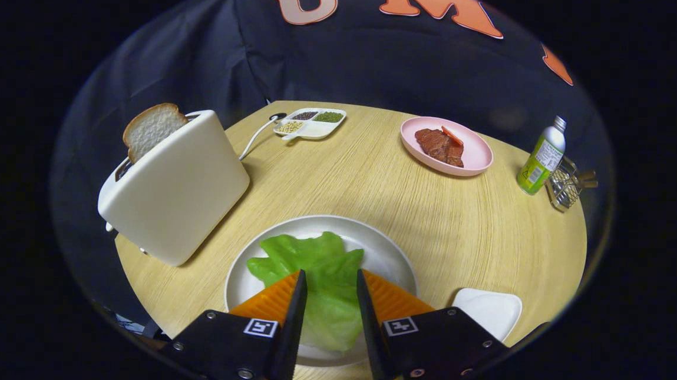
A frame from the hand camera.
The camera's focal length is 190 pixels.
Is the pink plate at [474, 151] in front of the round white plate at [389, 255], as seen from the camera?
no

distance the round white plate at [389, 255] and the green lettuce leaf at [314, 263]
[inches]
3.2 inches

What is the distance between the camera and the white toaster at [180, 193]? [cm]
17.4 centimeters

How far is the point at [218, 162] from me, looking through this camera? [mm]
216 millimeters

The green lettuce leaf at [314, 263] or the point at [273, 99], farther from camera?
the point at [273, 99]

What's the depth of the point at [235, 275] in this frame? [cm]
17.3 centimeters

